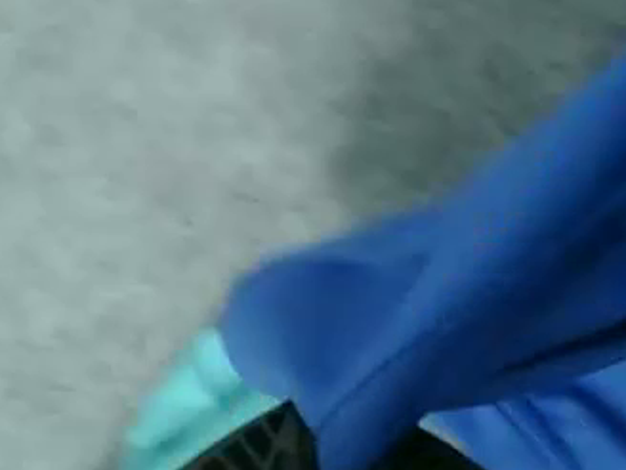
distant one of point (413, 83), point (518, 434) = point (413, 83)
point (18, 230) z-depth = 35.3 cm
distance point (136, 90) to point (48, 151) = 4.7 cm
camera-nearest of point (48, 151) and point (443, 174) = point (443, 174)
